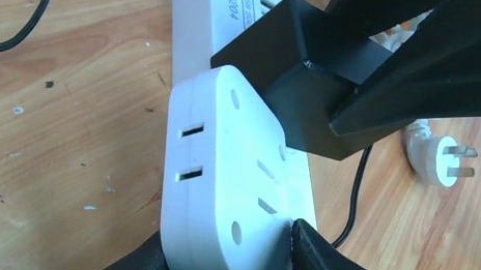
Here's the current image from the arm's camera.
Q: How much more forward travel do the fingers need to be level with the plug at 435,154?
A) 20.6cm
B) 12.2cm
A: B
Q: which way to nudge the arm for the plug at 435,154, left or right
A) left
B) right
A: B
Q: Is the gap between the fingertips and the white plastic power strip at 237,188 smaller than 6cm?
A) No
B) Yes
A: B
